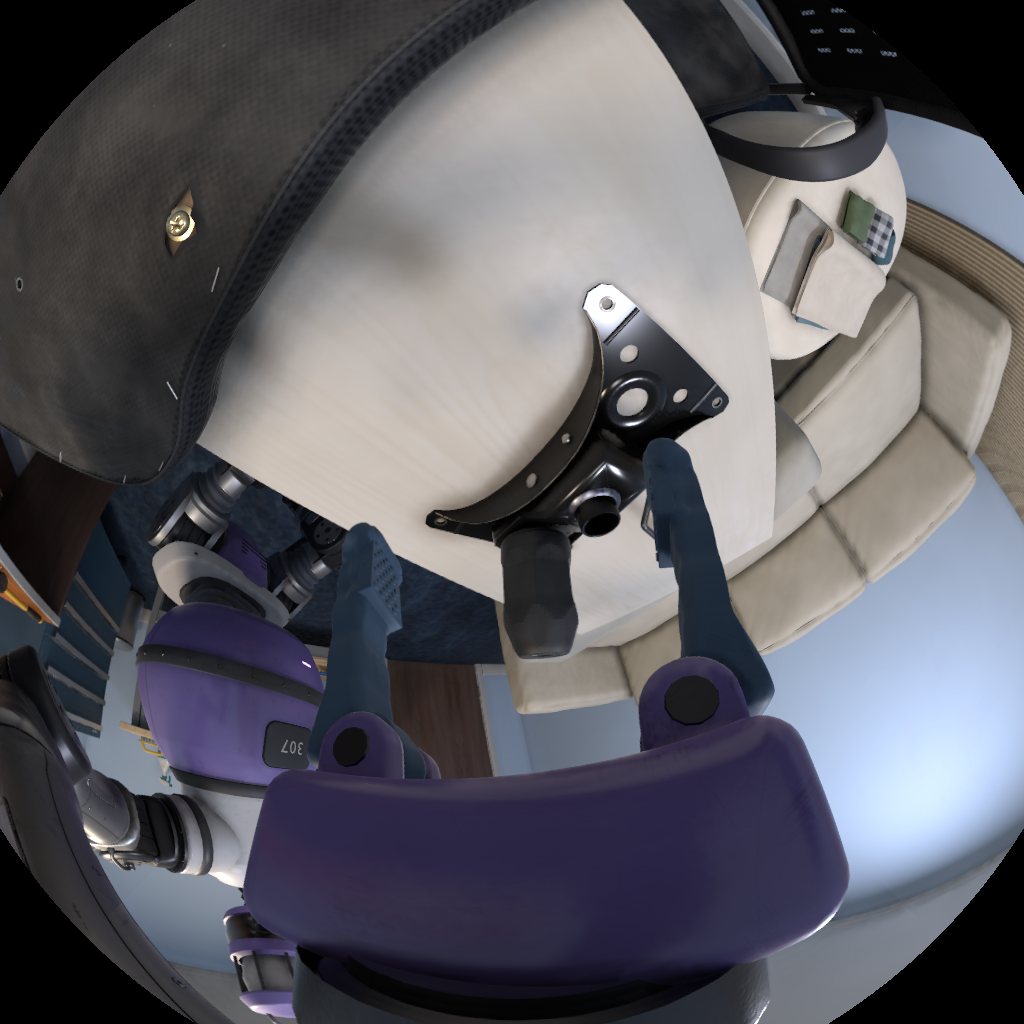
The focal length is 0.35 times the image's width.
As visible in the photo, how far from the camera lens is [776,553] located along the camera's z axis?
1263 mm

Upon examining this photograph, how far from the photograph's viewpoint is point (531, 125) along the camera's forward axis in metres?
0.115

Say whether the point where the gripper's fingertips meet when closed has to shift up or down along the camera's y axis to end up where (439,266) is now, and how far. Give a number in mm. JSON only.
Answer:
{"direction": "up", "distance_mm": 144}

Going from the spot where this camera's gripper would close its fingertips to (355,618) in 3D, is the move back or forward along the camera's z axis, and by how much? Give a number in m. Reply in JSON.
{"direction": "back", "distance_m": 0.040}

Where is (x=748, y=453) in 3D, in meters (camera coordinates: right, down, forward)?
(0.278, -0.069, 0.360)

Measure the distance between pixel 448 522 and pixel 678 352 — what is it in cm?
26.0

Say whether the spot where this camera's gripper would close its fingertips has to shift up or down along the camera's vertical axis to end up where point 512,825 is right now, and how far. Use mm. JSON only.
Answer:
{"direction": "down", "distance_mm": 37}

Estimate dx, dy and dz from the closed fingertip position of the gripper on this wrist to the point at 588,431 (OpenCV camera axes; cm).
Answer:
(5.6, -5.9, 12.2)

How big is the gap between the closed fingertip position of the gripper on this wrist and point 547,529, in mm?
188

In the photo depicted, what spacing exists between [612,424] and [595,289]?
0.118 meters

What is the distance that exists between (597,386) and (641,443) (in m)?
0.095

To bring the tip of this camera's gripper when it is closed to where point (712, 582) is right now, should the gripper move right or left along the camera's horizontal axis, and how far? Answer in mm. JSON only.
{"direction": "right", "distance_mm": 43}

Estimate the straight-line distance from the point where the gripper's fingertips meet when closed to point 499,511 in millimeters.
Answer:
185

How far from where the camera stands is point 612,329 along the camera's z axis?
22.5 centimetres

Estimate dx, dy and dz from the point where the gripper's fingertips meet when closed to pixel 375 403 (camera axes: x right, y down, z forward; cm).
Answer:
(-9.8, -7.8, 10.5)

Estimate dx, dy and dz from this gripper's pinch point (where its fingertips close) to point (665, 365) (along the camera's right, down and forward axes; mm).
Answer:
(122, -116, 118)

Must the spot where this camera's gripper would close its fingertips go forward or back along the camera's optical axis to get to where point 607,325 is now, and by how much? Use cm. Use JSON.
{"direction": "forward", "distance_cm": 8.6}

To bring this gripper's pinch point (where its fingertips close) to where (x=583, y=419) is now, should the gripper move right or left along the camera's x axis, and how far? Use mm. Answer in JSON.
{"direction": "right", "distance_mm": 54}

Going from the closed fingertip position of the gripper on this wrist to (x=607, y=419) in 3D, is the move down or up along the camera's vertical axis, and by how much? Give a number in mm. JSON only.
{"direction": "up", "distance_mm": 76}

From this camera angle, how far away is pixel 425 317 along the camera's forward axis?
201mm
